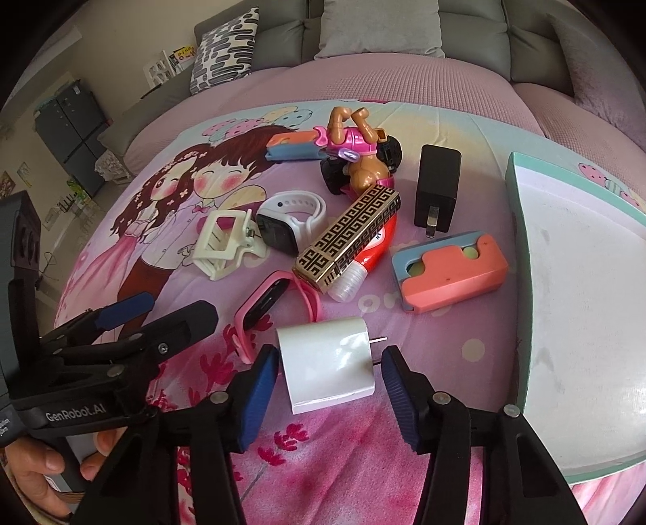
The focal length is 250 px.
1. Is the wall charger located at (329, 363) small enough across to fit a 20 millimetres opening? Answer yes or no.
no
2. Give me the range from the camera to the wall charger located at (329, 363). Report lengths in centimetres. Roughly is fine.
11 centimetres
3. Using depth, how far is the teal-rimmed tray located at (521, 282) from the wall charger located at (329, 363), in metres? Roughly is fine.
0.12 metres
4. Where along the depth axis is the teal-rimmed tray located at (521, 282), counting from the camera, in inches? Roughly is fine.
5 inches
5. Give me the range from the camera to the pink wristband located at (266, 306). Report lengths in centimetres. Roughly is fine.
15 centimetres
